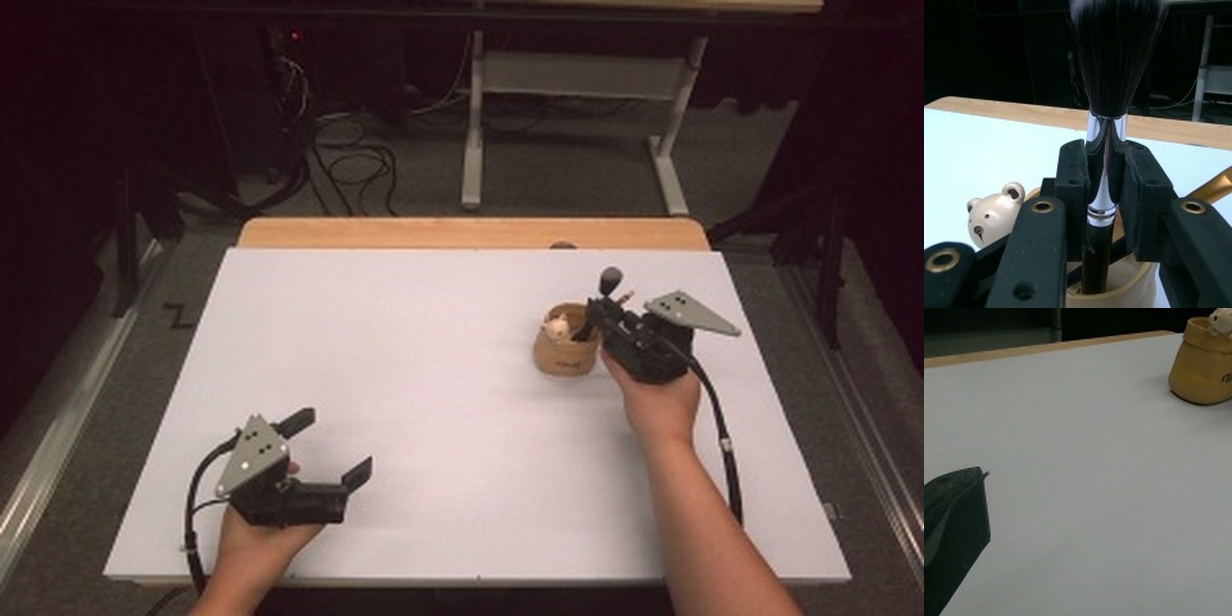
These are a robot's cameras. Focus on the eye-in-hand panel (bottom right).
Measured from the camera, the cup at (1210, 362) is 32 cm away.
Measured from the camera, the spot at (1026, 468) is 25 cm away.
Measured from the camera, the spot at (1093, 428) is 30 cm away.
Measured from the camera, the spot at (1194, 422) is 32 cm away.
Measured from the camera, the spot at (1149, 370) is 44 cm away.
Measured from the camera, the spot at (1204, 322) is 35 cm away.
